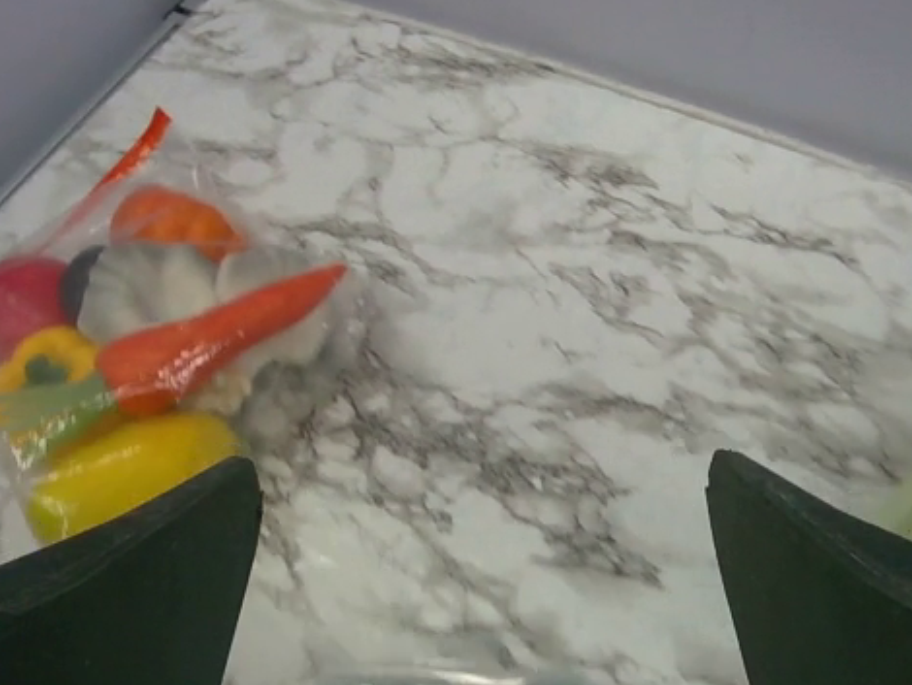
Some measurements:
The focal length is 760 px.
How big is the gap between the gripper tips and the red fruit at (12, 301), in centimeters? No need to be exact. 40 cm
